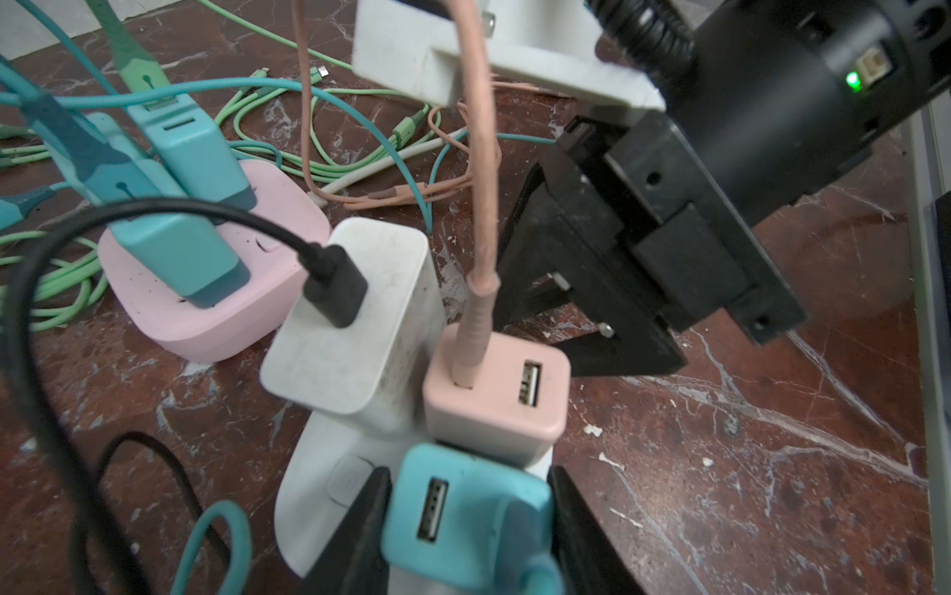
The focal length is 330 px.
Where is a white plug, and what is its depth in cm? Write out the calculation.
Location: (351, 373)
Endpoints: (329, 415), (407, 227)
Span in pixels = √((407 − 329)² + (415 − 227)²) = 204 px
Real span ≈ 5.4 cm
Distance = focal length × real span / span in pixels = 330 × 5.4 / 204 = 8.7 cm
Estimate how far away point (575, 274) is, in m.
0.10
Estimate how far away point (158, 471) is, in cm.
14.9
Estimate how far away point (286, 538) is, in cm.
11.6
